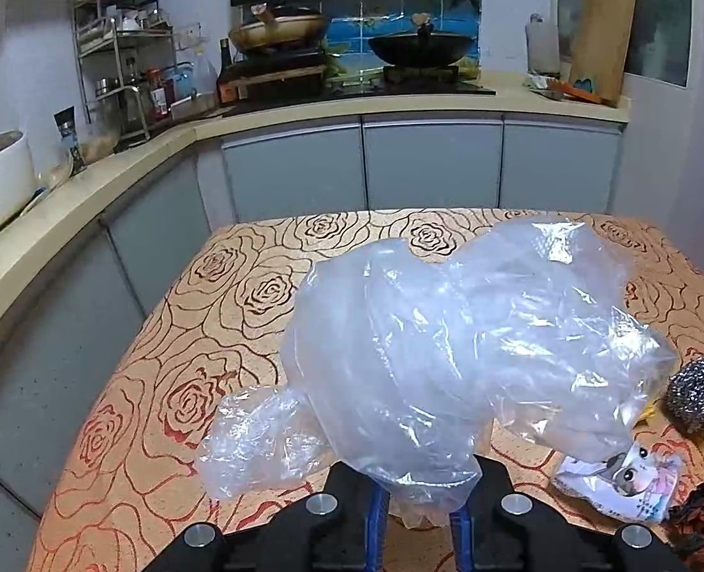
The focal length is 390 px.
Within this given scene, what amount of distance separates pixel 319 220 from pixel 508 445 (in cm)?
38.9

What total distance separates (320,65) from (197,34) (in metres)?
0.681

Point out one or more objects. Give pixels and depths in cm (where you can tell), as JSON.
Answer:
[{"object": "clear bag", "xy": [465, 350]}, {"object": "cream countertop", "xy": [94, 179], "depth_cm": 64.1}, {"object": "wooden cutting board", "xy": [602, 43], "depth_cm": 83.6}, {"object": "table", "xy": [171, 421], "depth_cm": 27.0}]

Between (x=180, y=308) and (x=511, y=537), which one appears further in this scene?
(x=180, y=308)

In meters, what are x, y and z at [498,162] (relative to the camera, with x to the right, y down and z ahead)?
(0.379, -0.340, 0.967)

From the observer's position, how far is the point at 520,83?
1.233 metres

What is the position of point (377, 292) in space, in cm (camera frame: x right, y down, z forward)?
(0.7, 0.2, 10.1)

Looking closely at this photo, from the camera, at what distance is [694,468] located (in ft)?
0.543

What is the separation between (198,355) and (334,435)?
275 mm

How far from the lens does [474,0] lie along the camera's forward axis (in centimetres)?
114.2

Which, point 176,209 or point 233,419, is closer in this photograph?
point 233,419

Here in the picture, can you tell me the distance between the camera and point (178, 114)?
110.7 centimetres

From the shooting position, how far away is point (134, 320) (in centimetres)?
64.2

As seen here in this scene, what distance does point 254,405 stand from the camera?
11.3 centimetres

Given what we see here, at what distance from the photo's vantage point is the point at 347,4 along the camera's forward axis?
1178mm

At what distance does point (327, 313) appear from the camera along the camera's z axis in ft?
0.336

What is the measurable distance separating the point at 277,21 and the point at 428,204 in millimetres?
686

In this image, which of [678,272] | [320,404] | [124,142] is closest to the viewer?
[320,404]
